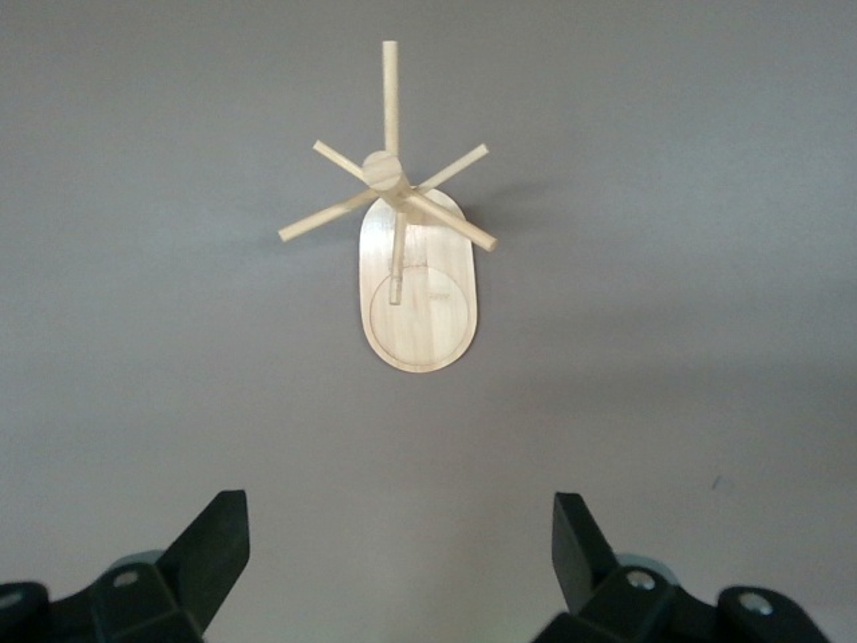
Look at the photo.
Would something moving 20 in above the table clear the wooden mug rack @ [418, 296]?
yes
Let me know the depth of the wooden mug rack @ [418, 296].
24.2 in
